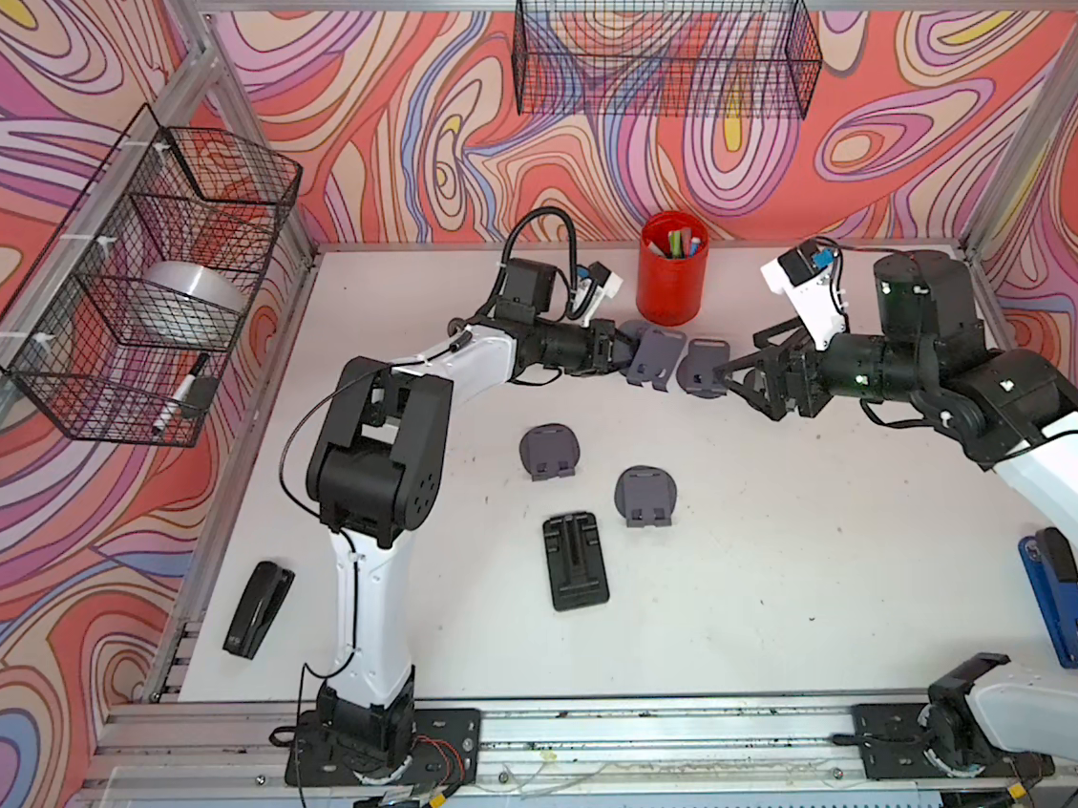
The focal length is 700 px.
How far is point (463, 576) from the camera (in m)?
0.87
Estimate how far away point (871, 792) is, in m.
0.73
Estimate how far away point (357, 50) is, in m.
0.98
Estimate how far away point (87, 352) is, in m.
0.71
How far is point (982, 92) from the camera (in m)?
1.05
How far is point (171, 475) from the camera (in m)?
0.89
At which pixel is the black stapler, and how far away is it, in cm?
(245, 637), 79.6 cm
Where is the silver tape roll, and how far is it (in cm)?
(195, 306), 71.0 cm
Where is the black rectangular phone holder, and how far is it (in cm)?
(572, 542), 87.1 cm
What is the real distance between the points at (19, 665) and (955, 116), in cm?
133.1
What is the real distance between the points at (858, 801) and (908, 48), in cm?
93.9
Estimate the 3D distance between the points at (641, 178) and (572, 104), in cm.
17.4
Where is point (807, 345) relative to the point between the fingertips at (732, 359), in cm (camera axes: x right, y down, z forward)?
5.0, -1.8, -9.0
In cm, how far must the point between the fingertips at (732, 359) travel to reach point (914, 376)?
18.4
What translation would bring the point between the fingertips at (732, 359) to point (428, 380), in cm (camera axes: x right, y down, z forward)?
-27.4, 0.9, -12.7
